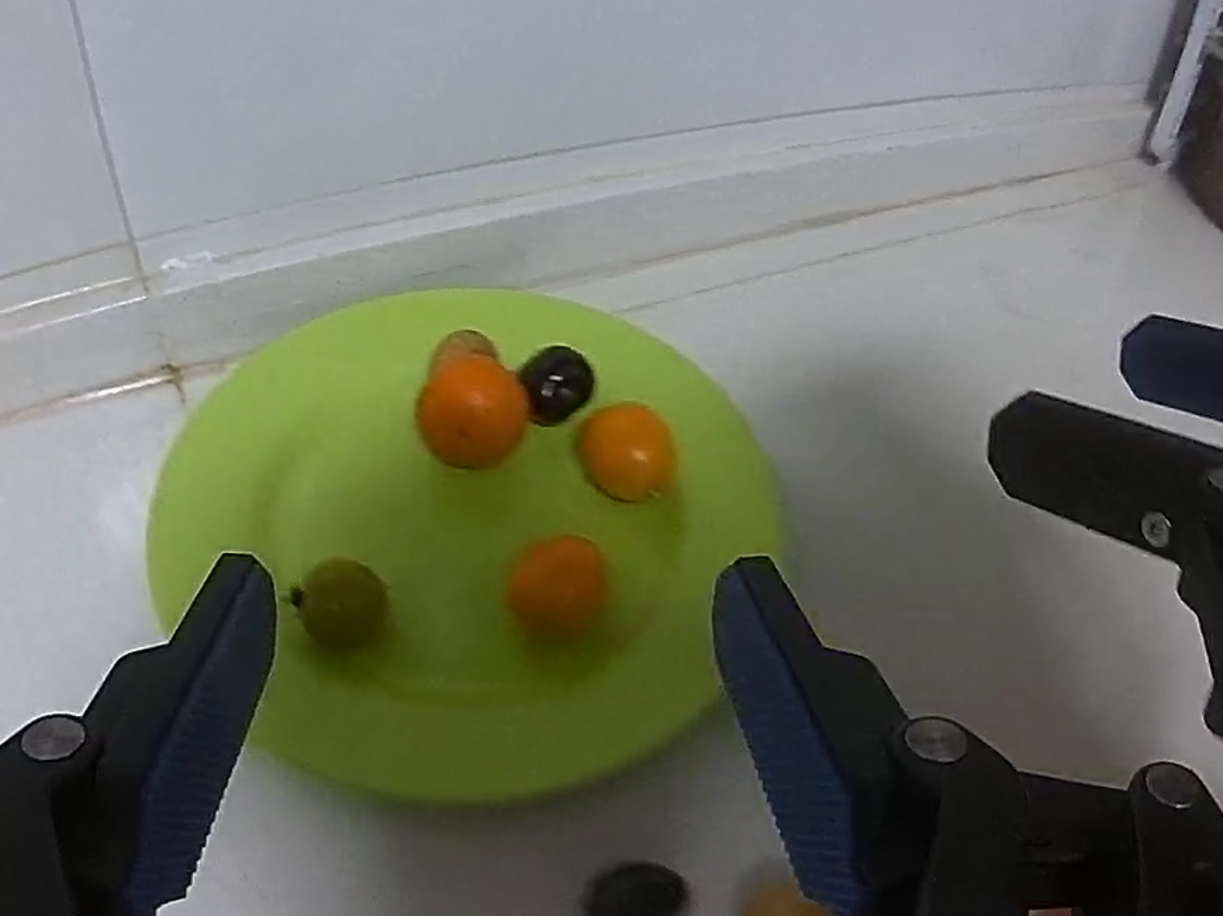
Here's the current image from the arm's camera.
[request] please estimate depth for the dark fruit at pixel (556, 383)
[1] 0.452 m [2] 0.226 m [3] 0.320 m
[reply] 3
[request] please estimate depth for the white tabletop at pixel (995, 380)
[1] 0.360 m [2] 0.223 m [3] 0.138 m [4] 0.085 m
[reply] 1
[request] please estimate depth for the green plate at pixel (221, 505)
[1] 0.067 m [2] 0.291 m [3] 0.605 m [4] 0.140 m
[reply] 2
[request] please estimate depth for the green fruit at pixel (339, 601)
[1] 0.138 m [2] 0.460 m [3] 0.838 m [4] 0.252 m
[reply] 4
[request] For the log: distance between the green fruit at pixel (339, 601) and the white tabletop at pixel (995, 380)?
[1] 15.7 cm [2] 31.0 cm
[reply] 2
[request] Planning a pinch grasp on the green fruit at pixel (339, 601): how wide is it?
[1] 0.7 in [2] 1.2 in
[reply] 2
